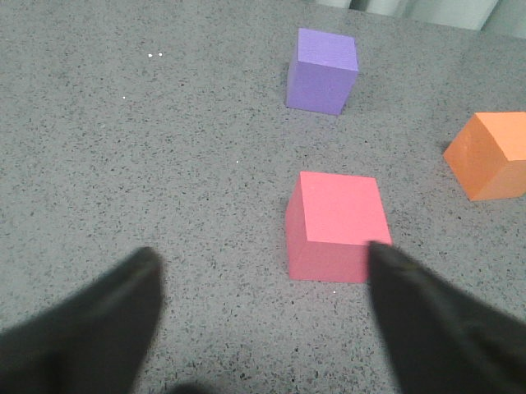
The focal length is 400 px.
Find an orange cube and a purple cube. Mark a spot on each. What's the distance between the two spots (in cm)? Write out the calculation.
Orange cube: pixel (485, 156), depth ≈ 37.0 cm
Purple cube: pixel (324, 65), depth ≈ 39.0 cm
Gap in the image plane ≈ 16.9 cm
Depth gap = 39.0 - 37.0 = 2.0 cm
Straight-line distance = √(gap in the image plane² + depth gap²) = √(16.9² + 2.0²) = 17.0 cm
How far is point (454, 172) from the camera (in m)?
0.410
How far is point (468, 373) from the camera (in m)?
0.071
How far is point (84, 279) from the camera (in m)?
0.283
